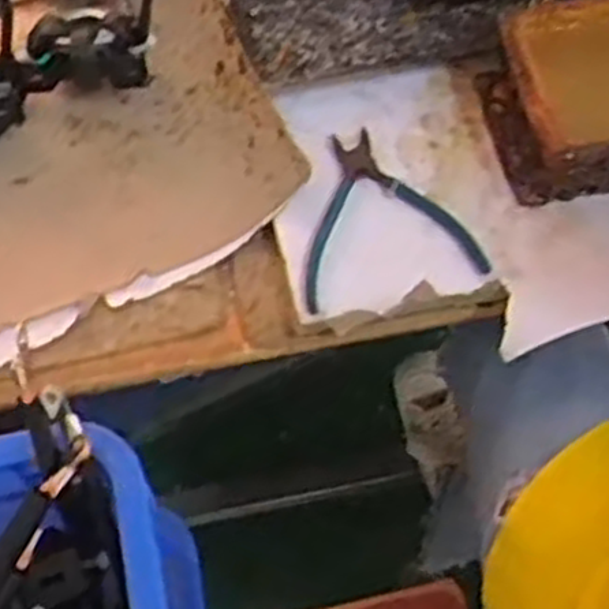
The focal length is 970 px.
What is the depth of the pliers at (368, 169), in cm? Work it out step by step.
Edge pixels: (304, 266), (491, 266)
Real span parallel to the image plane ≈ 13.3 cm
Span in the image = 491 - 304 = 187 px
Distance = focal length · real span / span in the image = 970 · 13.3 / 187 = 69.0 cm
